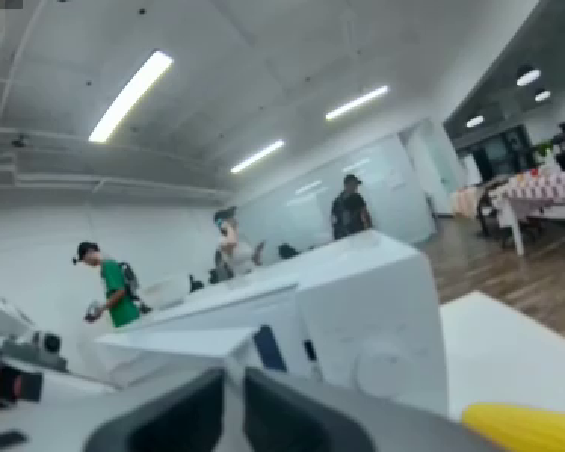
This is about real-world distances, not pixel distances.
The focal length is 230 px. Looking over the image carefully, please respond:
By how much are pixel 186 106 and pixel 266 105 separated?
1752mm

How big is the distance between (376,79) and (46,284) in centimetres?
699.0

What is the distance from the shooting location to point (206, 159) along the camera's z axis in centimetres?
516.9

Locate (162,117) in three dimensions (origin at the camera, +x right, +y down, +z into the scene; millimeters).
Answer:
(-1999, -1985, 3506)

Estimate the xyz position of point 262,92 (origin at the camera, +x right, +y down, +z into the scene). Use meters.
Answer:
(-0.311, -2.604, 4.243)

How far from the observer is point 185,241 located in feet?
14.217

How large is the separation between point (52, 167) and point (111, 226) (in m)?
1.257

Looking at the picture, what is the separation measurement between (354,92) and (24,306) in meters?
6.788

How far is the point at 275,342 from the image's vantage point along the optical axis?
211 mm

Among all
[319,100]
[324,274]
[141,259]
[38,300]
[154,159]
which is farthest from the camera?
[319,100]

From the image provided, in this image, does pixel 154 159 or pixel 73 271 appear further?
pixel 154 159

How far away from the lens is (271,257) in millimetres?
5627

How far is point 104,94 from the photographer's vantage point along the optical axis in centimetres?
228.6

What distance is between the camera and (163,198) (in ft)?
14.092

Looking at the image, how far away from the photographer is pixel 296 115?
5171 millimetres

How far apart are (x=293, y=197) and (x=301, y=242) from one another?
1091mm

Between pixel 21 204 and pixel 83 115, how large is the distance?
150.1 cm

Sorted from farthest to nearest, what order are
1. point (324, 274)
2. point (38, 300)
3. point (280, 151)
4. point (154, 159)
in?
point (280, 151), point (154, 159), point (38, 300), point (324, 274)

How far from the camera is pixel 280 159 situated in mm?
5645

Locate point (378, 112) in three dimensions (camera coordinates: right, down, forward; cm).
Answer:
(221.5, -256.5, 501.1)

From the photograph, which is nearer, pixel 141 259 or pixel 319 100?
pixel 141 259

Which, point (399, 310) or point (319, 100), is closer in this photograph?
point (399, 310)

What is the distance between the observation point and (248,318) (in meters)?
0.220
